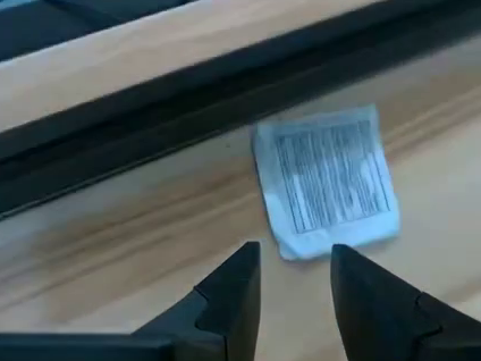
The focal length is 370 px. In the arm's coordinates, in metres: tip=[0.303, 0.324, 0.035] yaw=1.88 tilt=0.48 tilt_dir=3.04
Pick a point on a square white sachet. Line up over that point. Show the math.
Square white sachet: at (330, 202)
Where the gripper would land: (284, 260)
Error right in the image: about 0.017 m
Error up in the image: about 0.020 m
Image right, in the arm's axes = (cos(yaw), sin(yaw)) = (cos(1.88), sin(1.88)) = (-0.304, 0.953)
Image up, in the arm's axes = (-sin(yaw), cos(yaw)) = (-0.953, -0.304)
Move = error right * image right + error up * image up = 0.017 * (-0.304, 0.953) + 0.020 * (-0.953, -0.304) = (-0.024, 0.010) m
Goal = tip + move = (0.303, 0.324) + (-0.024, 0.010) = (0.279, 0.334) m
Distance to move = sqrt((-0.024)^2 + 0.010^2) = 0.026 m
Lined up to begin with (within 0.02 m)? 0.026 >= 0.02, so no
